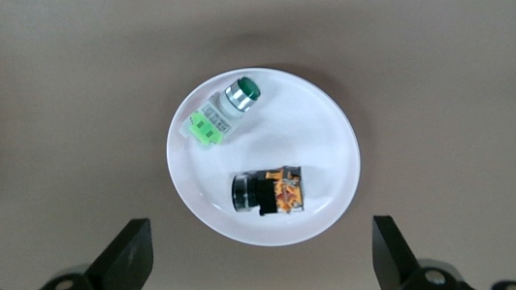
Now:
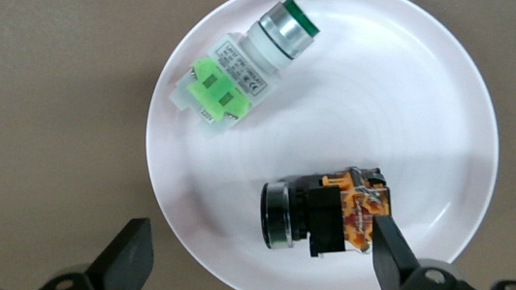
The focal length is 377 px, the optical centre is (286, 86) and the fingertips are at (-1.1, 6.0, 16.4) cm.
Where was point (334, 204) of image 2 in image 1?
[270, 189]
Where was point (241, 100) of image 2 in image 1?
[218, 134]
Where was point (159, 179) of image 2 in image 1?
[175, 173]
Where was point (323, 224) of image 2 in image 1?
[265, 199]
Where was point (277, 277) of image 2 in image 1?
[242, 227]
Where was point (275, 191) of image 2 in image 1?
[240, 180]
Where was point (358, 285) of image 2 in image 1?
[286, 231]
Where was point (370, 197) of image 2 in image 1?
[290, 185]
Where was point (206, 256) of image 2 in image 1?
[203, 215]
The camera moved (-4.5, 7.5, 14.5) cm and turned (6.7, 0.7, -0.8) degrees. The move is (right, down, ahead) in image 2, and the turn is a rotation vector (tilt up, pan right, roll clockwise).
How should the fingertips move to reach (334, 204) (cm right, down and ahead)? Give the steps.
In image 1: (270, 189)
Lens distortion: small
With the camera's turn undone = (270, 189) rotated by (-6.7, -0.7, 0.8) degrees = (263, 238)
Shift in x = 263 − 334 = -71 px
Pixels from centre = 263 − 286 = -23 px
Depth = (focal length × move right − pixels from centre × move ahead) / shift = (377 × (-4.5) − (-23) × 14.5) / (-71) = (-1696.5 − (-333.5)) / (-71) = -1363 / (-71) = 19.2 cm
Right of the camera = (x − centre x) × depth / focal length = (334 − 286) × 19.2 / 377 = 2.4 cm
Down from the camera = (y − centre y) × depth / focal length = (204 − 86) × 19.2 / 377 = 6.0 cm
From the fingertips = (right, down, depth) − fingertips = (2.4, 6.0, 19.2) − (-1.1, 6.0, 16.4) = (3.5, 0.0, 2.8) cm
Between the fingers? no
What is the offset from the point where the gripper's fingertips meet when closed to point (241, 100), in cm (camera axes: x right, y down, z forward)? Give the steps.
In image 1: (218, 134)
Lens distortion: small
With the camera's turn undone = (218, 134) rotated by (-6.7, -0.7, 0.8) degrees = (211, 179)
Shift in y = 179 − 100 = 79 px
Pixels from centre = 179 − 86 = 93 px
Depth = (focal length × move down − pixels from centre × move ahead) / shift = (377 × 7.5 − 93 × 14.5) / 79 = (2827.5 − 1348.5) / 79 = 1479 / 79 = 18.7 cm
Right of the camera = (x − centre x) × depth / focal length = (241 − 286) × 18.7 / 377 = -2.2 cm
Down from the camera = (y − centre y) × depth / focal length = (100 − 86) × 18.7 / 377 = 0.7 cm
From the fingertips = (right, down, depth) − fingertips = (-2.2, 0.7, 18.7) − (-1.1, 6.0, 16.4) = (-1.1, -5.3, 2.3) cm
Between the fingers? no
